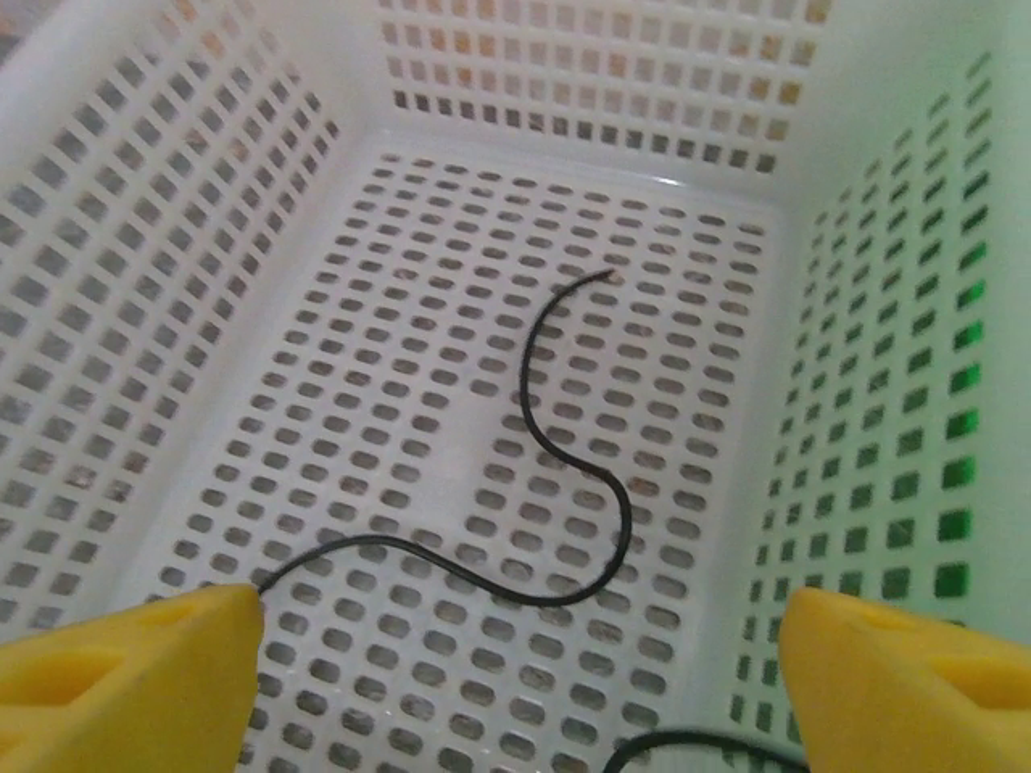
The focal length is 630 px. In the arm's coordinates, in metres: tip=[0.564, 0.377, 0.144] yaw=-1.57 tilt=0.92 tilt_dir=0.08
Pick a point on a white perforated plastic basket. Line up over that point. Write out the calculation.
White perforated plastic basket: pixel (161, 242)
Going straight down, the gripper lands at: (563, 656)
Offset right in the image ≈ -0.127 m
Offset up in the image ≈ 0.124 m
Image right, in the arm's axes = (cos(yaw), sin(yaw)) = (cos(-1.57), sin(-1.57)) = (0.001, -1.000)
Image up, in the arm's axes = (-sin(yaw), cos(yaw)) = (1.000, 0.001)
Move = offset right * image right + offset up * image up = -0.127 * (0.001, -1.000) + 0.124 * (1.000, 0.001) = (0.124, 0.127) m
New position = tip + move = (0.564, 0.377) + (0.124, 0.127) = (0.688, 0.504) m
Length of the move = sqrt(0.124^2 + 0.127^2) = 0.177 m
Lined up to begin with (within 0.02 m)? 0.177 >= 0.02, so no
